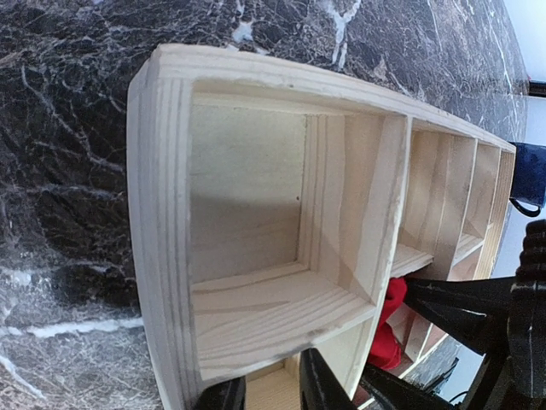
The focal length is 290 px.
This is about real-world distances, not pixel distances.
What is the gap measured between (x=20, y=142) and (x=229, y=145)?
0.254 ft

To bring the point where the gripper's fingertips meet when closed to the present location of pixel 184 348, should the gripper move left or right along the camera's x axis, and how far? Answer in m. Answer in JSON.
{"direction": "left", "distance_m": 0.021}

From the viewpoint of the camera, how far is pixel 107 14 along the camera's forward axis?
0.248 ft

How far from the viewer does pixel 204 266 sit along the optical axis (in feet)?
0.39

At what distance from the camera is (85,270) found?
0.304ft

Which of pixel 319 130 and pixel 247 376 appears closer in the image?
pixel 319 130

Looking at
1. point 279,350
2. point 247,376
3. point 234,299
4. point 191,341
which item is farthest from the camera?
point 247,376

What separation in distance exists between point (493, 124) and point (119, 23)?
0.42m

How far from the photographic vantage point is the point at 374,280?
10.4cm

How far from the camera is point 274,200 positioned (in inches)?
5.08

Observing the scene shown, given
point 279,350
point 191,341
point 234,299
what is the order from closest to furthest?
point 191,341, point 279,350, point 234,299

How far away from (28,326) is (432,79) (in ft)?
0.94

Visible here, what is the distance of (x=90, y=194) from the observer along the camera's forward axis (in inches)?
3.50

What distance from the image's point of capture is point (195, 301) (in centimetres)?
10.5

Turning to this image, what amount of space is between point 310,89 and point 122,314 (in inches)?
4.21

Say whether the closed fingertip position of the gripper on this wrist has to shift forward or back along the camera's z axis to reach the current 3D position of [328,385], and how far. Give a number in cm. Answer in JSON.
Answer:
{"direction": "back", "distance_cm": 2.7}

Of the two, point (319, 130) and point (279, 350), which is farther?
point (319, 130)

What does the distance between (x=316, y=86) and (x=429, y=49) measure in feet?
0.60

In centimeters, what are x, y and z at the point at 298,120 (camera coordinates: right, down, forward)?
(1.4, -3.7, 12.5)

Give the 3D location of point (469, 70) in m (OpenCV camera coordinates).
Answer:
(0.208, -0.139, 0.228)

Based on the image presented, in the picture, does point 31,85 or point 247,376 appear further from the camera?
point 247,376

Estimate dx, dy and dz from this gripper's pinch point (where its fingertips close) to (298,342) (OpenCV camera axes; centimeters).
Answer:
(0.8, -0.9, -0.5)

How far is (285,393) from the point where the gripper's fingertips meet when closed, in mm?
72

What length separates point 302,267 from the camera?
0.447 ft

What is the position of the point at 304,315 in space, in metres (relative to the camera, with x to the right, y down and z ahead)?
(0.014, 0.039, 0.100)

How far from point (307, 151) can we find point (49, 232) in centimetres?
11.0

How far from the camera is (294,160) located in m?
0.13
